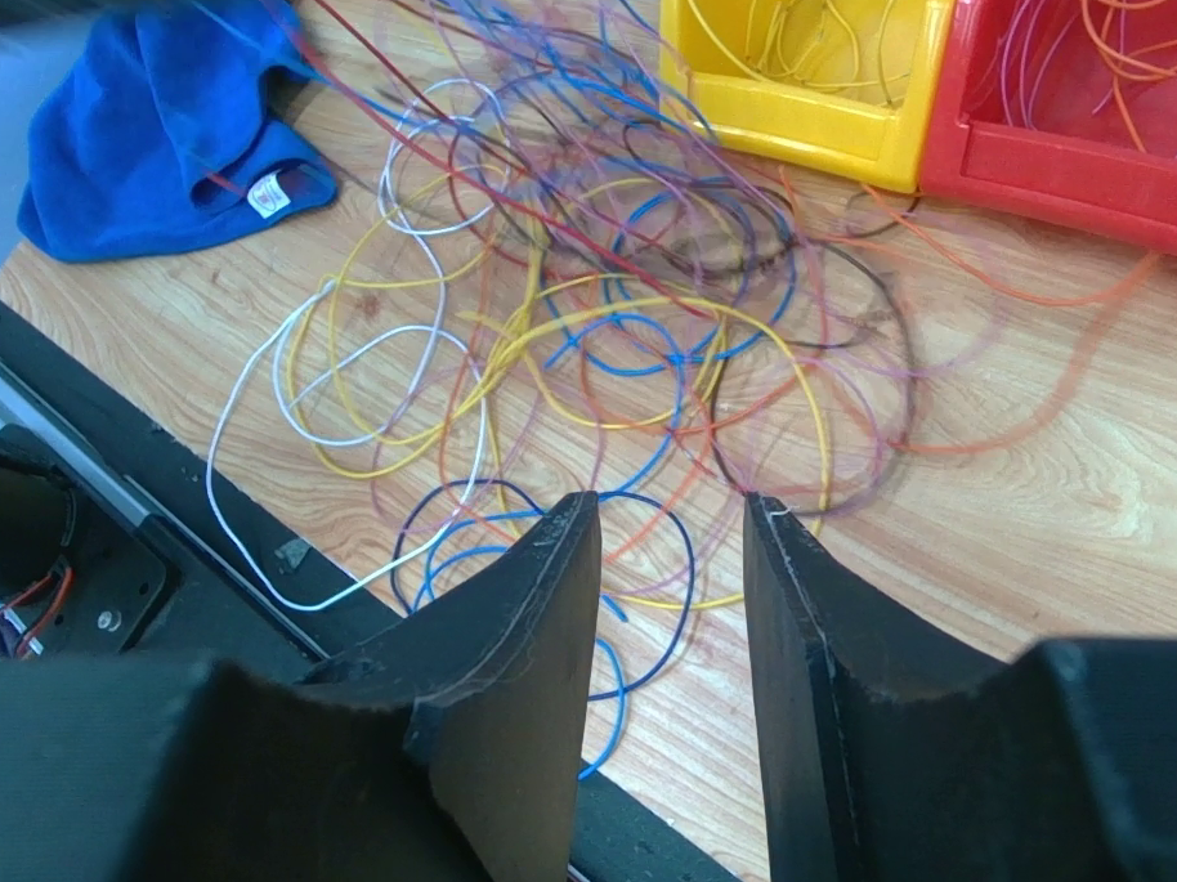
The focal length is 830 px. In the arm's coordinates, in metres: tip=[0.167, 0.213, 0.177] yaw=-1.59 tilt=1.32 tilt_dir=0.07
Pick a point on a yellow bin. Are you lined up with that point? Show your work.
Yellow bin: at (804, 54)
Where the gripper would land if lowered straight down: (837, 650)
Gap right in the picture ≈ 0.009 m (measured in the arm's xy plane; from this camera angle, the point appears left of the landing spot)
Gap up in the picture ≈ 0.272 m
Picture right, in the arm's axes = (cos(yaw), sin(yaw)) = (cos(-1.59), sin(-1.59)) = (-0.019, -1.000)
Picture up, in the arm's axes = (-sin(yaw), cos(yaw)) = (1.000, -0.019)
Move = gap right · picture right + gap up · picture up = 0.009 · (-0.019, -1.000) + 0.272 · (1.000, -0.019) = (0.272, -0.014) m
New position = tip + move = (0.167, 0.213) + (0.272, -0.014) = (0.439, 0.199) m
Distance to move = √(0.272² + (-0.014)²) = 0.272 m
Lined up (within 0.02 m)? 0.272 ≥ 0.02, so no
